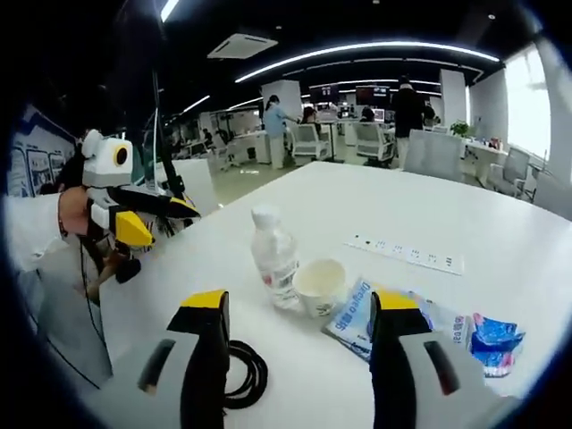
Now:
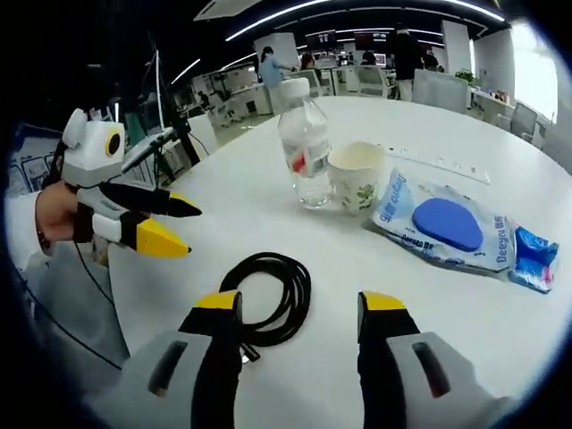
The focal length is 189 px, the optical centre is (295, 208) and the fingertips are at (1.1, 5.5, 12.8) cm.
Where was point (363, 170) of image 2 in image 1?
[319, 297]
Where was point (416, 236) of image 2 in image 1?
[365, 343]
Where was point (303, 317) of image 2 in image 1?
[260, 395]
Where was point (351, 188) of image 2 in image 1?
[310, 305]
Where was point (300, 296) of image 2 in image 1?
[260, 379]
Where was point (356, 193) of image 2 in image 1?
[314, 308]
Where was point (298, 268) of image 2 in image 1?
[260, 360]
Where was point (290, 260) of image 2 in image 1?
[254, 353]
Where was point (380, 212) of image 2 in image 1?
[336, 321]
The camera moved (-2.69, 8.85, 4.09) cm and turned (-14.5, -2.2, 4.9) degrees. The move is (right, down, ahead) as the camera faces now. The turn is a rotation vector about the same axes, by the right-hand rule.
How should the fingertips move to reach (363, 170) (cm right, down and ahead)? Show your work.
Same point in image 1: (319, 297)
Lens distortion: too large to triangulate
Depth ≈ 18.8 cm
Right of the camera ≈ 7.1 cm
Down from the camera ≈ -4.0 cm
Offset = (right, down, depth) - fingertips = (7.1, -4.0, 18.8) - (1.1, 5.5, 12.8) = (6.0, -9.5, 6.0) cm
Between the fingers? no
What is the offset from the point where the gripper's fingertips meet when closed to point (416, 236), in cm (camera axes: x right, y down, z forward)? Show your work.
Same point in image 1: (365, 343)
Lens distortion: large, but it has little effect on this depth
Corrected for the turn = (365, 343) rotated by (14.5, 2.2, -4.9) degrees = (372, 276)
Parallax in x = 372 - 416 = -44 px
Pixels from centre = 372 - 295 = 77 px
Depth = (focal length × move right - pixels from centre × move ahead) / parallax = (189 × (-2.69) - 77 × 4.09) / (-44) = (-508.41 - 314.93) / (-44) = -823.34 / (-44) = 18.7 cm
Right of the camera ≈ 14.0 cm
Down from the camera ≈ 3.3 cm
Offset = (right, down, depth) - fingertips = (14.0, 3.3, 18.7) - (1.1, 5.5, 12.8) = (12.9, -2.2, 5.9) cm
Between the fingers? no
